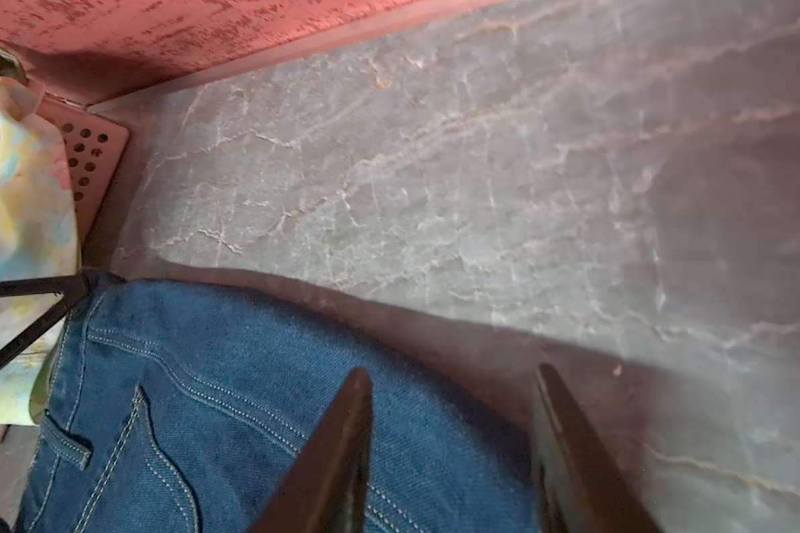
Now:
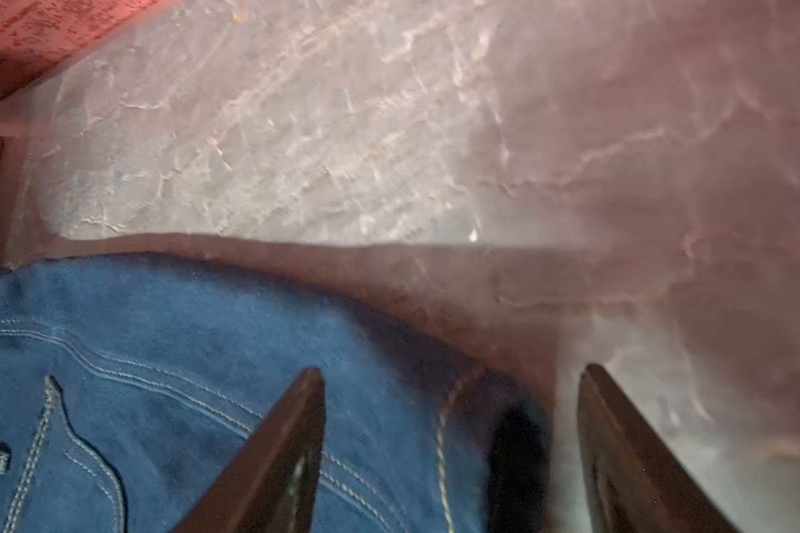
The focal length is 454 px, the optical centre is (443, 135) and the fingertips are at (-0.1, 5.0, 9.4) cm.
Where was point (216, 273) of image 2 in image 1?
[316, 322]
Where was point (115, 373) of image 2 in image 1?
[204, 396]
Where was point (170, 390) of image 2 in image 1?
[255, 422]
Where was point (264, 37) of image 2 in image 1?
[406, 108]
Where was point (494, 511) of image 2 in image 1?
out of view
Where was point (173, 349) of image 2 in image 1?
[263, 384]
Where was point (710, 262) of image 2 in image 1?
out of view
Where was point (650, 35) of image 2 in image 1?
out of view
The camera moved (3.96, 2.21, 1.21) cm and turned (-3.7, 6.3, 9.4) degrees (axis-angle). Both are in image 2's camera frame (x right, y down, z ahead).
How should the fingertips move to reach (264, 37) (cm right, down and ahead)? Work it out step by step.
Match in image 1: (406, 108)
Lens distortion: small
Without the rotation = (406, 108) rotated by (3.7, -6.3, -9.4) degrees = (348, 89)
Shift in x = 348 - 264 = 84 px
Pixels from centre = 348 - 443 = -95 px
Depth = (focal length × move right - pixels from centre × move ahead) / shift = (454 × 3.96 - (-95) × 1.21) / 84 = (1797.84 - (-114.95)) / 84 = 1912.79 / 84 = 22.8 cm
Right of the camera ≈ -9.1 cm
Down from the camera ≈ -4.7 cm
From the fingertips = (right, down, depth) - fingertips = (-9.1, -4.7, 22.8) - (-0.1, 5.0, 9.4) = (-9.0, -9.7, 13.4) cm
If I closed now, would that point be between the fingertips? no
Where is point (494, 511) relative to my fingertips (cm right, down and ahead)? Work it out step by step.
Match in image 1: out of view, so can't triangulate
Depth by eye ≈ 10.9 cm
Right of the camera ≈ 1.2 cm
Down from the camera ≈ 8.5 cm
From the fingertips = (right, down, depth) - fingertips = (1.2, 8.5, 10.9) - (-0.1, 5.0, 9.4) = (1.3, 3.5, 1.5) cm
If I closed now, would that point be between the fingertips? no
